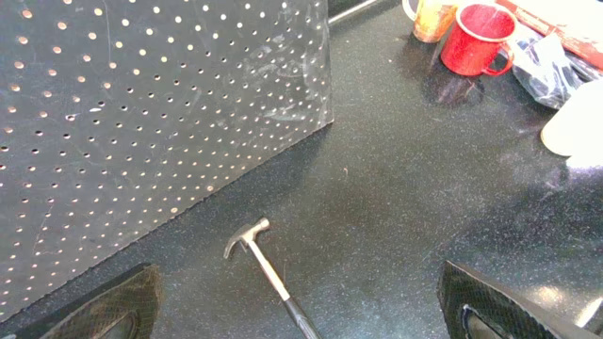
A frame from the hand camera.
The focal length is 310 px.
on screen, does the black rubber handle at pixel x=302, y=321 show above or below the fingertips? The black rubber handle at pixel x=302, y=321 appears below the fingertips in the photo.
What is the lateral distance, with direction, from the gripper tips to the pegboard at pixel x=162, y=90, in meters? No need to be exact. That's 0.13 m to the left.
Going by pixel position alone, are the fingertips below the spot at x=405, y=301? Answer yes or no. No.
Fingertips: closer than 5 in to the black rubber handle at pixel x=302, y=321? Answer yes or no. No.
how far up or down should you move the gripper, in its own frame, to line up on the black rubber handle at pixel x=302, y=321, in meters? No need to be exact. It's 0.23 m down.
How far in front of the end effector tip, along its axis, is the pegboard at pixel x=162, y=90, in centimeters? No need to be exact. Something like 21 cm.
